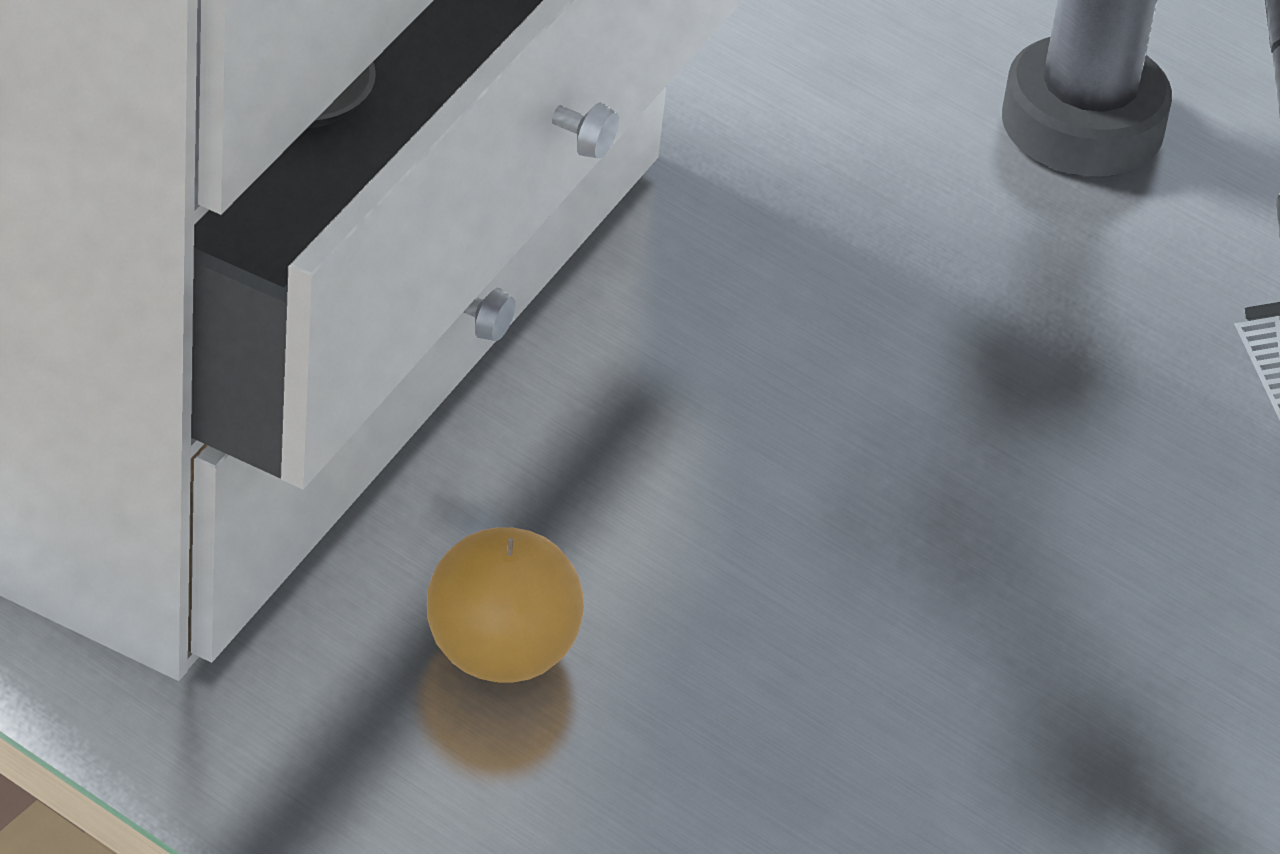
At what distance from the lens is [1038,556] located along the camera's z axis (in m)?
2.237

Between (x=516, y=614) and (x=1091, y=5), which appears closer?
(x=516, y=614)

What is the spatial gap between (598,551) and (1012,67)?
438 mm

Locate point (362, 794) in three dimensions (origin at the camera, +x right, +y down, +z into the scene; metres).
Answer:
(-0.133, 0.176, 2.084)

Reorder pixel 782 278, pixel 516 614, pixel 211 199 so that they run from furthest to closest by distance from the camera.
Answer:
1. pixel 782 278
2. pixel 516 614
3. pixel 211 199

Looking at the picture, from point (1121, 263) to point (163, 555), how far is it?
61.4 cm

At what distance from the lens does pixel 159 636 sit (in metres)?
2.112

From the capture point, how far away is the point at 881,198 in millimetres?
2429

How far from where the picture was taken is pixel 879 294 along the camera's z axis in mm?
2371

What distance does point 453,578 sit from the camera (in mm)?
2107

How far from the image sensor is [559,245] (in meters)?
2.335

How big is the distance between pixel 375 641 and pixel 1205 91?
0.658 meters

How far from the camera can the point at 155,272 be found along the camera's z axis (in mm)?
1950

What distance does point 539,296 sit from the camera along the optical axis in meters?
2.348

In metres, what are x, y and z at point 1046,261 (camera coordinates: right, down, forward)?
(0.224, -0.091, 2.402)

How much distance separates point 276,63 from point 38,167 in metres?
0.123

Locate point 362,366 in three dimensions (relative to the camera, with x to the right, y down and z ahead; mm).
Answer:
(-128, -28, 2014)

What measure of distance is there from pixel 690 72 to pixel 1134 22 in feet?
0.856

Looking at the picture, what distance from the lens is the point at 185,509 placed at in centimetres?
204.9

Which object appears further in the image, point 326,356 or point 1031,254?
point 1031,254

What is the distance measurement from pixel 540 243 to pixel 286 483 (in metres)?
0.256

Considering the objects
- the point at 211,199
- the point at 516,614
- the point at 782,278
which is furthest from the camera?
the point at 782,278

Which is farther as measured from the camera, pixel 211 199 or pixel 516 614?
pixel 516 614
